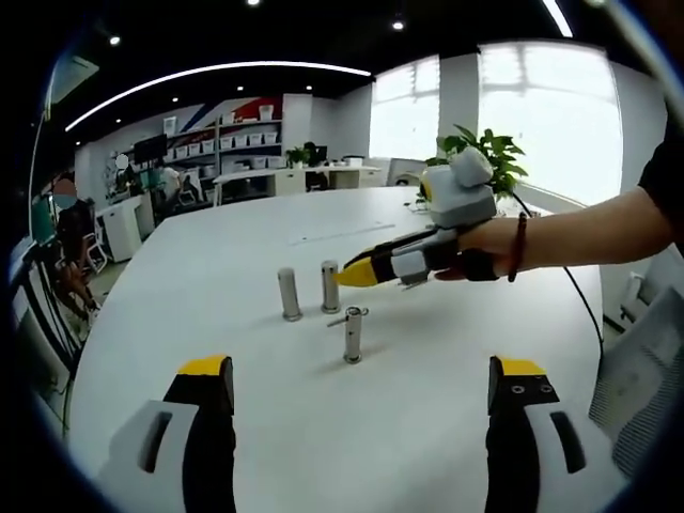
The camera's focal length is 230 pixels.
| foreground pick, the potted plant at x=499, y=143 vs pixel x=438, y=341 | Pixel x=438, y=341. |
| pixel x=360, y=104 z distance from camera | 402.5 centimetres. |
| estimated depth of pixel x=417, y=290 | 33.1 centimetres. |
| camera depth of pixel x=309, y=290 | 32.2 centimetres. |
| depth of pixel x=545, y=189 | 164.2 centimetres. |
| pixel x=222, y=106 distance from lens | 357.0 centimetres. |
